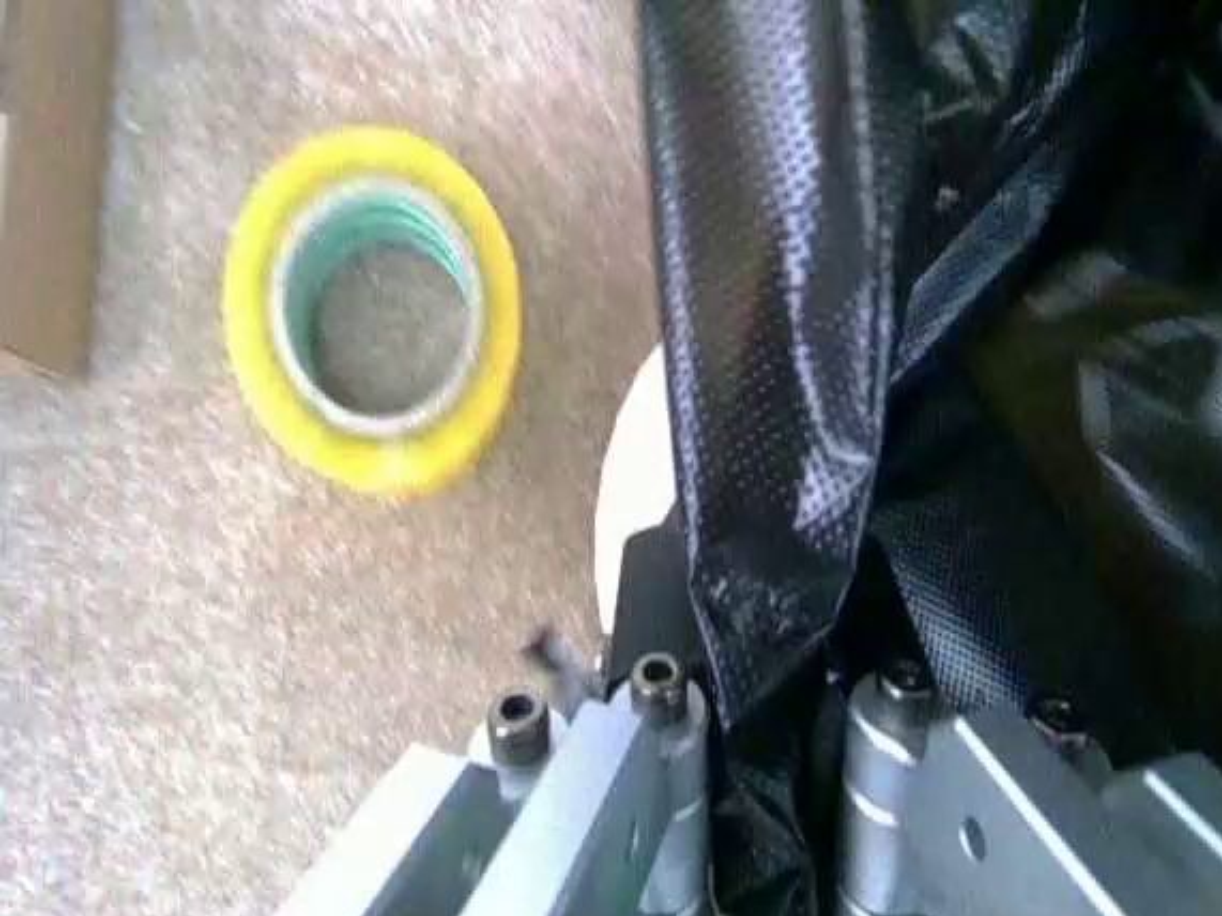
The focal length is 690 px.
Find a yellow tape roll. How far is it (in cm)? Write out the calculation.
Pixel: (401, 465)
Opposite edges: (223, 310), (518, 310)
Span in pixels = 518 - 223 = 295 px
Physical span ≈ 12.6 cm
Depth = focal length · physical span / span in pixels = 690 · 12.6 / 295 = 29.5 cm
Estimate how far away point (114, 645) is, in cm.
29.9
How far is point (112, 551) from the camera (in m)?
0.30
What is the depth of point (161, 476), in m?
0.32
